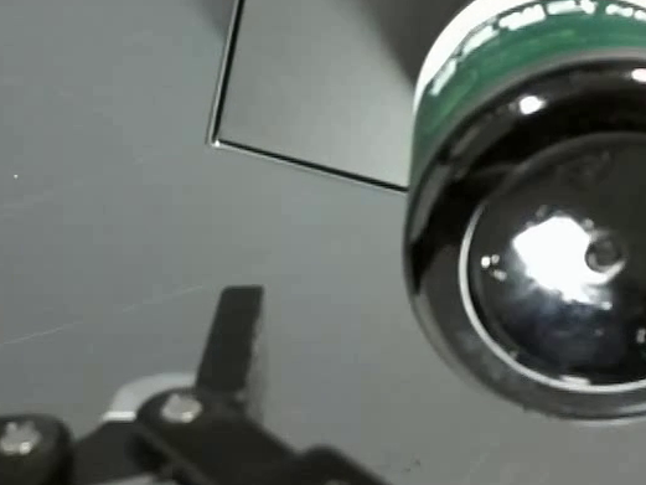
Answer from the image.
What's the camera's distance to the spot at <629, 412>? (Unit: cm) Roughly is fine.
16 cm

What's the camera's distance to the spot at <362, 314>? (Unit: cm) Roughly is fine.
38 cm

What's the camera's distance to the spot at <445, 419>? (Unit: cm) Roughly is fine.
41 cm

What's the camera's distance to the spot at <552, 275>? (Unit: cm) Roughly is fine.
15 cm

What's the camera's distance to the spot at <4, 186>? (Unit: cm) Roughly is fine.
37 cm

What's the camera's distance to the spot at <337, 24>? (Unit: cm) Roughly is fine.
25 cm

